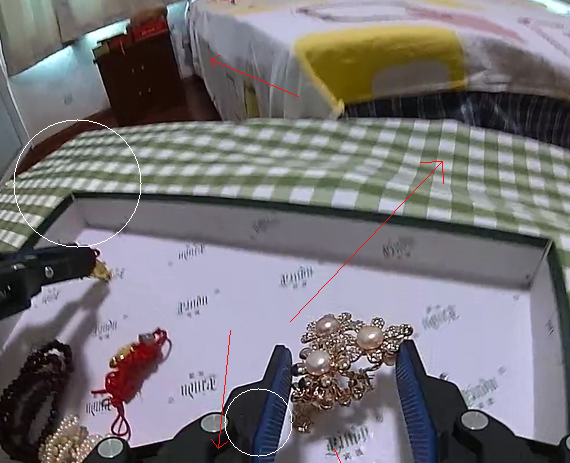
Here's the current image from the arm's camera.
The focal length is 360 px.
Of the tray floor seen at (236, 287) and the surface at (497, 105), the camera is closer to the tray floor seen at (236, 287).
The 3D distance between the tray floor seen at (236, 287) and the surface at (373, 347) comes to 93 mm.
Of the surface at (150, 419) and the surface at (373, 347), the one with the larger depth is the surface at (150, 419).
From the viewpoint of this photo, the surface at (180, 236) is 229 mm away.
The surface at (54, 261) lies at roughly 160 mm from the camera.
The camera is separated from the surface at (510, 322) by 141 mm.
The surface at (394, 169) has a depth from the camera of 273 mm.
